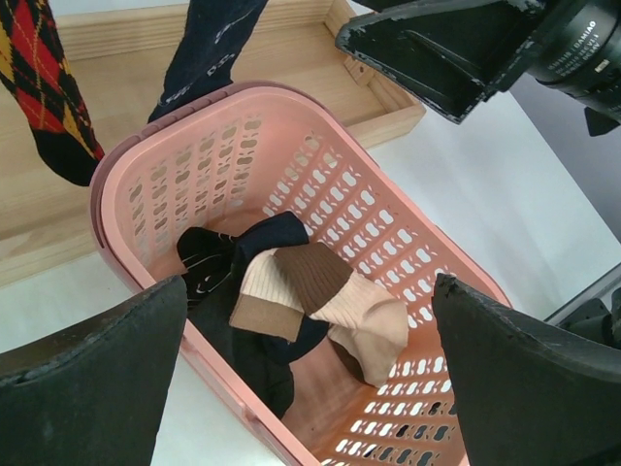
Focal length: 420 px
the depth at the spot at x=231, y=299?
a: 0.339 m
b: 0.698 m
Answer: a
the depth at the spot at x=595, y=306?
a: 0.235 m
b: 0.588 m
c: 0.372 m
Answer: b
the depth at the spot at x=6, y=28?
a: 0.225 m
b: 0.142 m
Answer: a
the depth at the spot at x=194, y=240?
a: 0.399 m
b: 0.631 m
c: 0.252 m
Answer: a
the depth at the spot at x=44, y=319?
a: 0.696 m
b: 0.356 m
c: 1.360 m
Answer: b
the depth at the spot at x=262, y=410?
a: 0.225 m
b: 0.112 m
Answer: a
